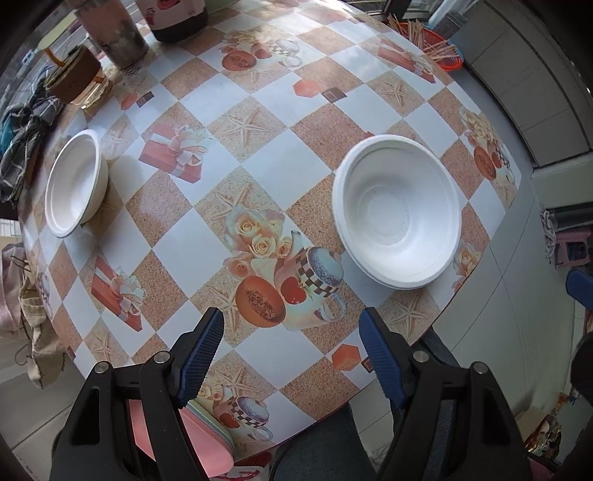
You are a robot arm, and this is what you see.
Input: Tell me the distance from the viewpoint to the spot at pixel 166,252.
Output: Depth: 20.1 centimetres.
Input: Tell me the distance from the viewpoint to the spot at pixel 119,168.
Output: Depth: 20.0 centimetres.
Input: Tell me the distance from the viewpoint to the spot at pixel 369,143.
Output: Depth: 16.0 centimetres.
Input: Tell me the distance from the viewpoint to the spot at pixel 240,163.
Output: Depth: 20.6 centimetres.
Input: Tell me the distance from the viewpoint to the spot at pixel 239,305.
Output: Depth: 20.3 centimetres.
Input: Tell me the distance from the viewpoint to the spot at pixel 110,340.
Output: Depth: 19.6 centimetres.
